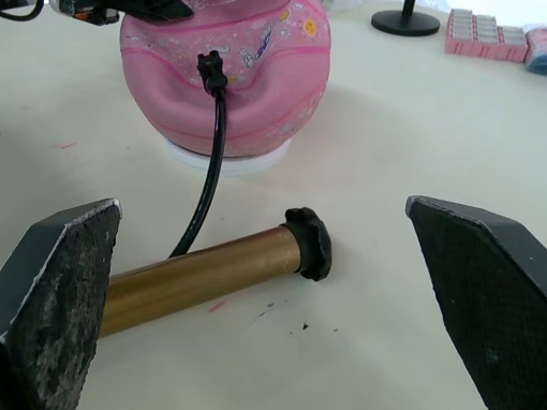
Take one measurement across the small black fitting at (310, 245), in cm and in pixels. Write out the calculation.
Actual size ≈ 4.4 cm
Endpoints: (299, 209), (321, 279)
Apparent size = √((321 - 299)² + (279 - 209)²) = 73 px
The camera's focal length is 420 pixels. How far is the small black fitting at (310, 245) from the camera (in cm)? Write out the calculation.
Depth = focal length × actual size / apparent size = 420 × 4.4 / 73 = 25.3 cm
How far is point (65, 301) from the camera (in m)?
0.070
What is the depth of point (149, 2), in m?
0.337
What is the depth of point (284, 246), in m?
0.253
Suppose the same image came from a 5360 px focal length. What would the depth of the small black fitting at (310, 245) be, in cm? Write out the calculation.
Depth = focal length × actual size / apparent size = 5360 × 4.4 / 73 = 323.1 cm
